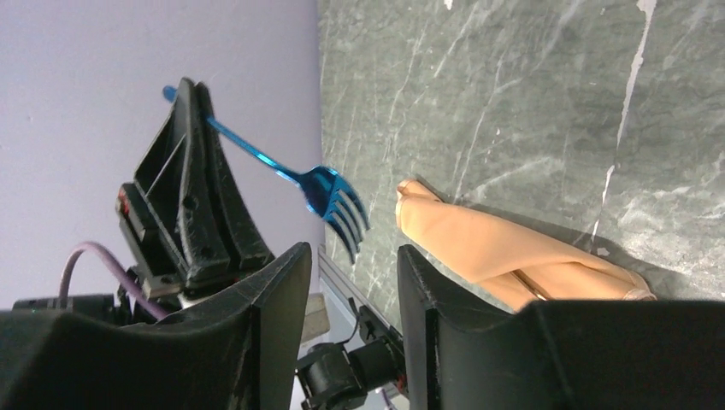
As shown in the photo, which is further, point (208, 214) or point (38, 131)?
point (38, 131)

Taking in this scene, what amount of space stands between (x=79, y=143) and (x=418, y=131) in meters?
0.480

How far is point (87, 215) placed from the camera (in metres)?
0.556

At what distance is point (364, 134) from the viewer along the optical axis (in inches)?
21.29

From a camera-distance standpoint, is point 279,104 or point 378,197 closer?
point 378,197

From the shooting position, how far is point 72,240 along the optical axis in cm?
55.6

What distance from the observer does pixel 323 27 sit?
0.597 m

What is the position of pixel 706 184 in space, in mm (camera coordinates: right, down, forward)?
(191, -10, 207)

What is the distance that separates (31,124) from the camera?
0.492 metres

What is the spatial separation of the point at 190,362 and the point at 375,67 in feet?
1.577

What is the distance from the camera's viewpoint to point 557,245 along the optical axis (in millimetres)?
276

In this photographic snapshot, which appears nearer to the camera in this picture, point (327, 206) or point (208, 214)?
point (327, 206)

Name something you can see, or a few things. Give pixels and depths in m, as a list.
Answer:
- blue fork (329, 192): 0.170 m
- napkin (496, 248): 0.319 m

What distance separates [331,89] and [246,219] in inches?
16.56

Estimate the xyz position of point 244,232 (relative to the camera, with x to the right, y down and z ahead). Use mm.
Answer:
(-79, 19, 235)

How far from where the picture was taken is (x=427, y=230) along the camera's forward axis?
401 millimetres

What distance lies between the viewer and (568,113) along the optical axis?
269mm

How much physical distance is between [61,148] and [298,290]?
58.4 cm
